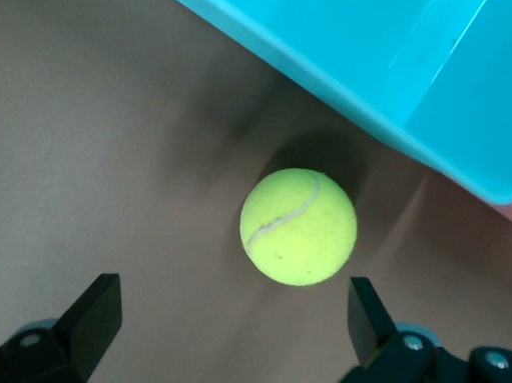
1. Not the length, the width: how wide is the tennis ball near (297, 215)? (Unit: inches)
2.6 inches.
2. Which of these is closer to the viewer: the tennis ball near (297, 215) or the blue bin near (428, 17)?
The tennis ball.
3. Distance from the blue bin near (428, 17) to the tennis ball near (297, 215)? (Unit: inches)
6.5 inches.
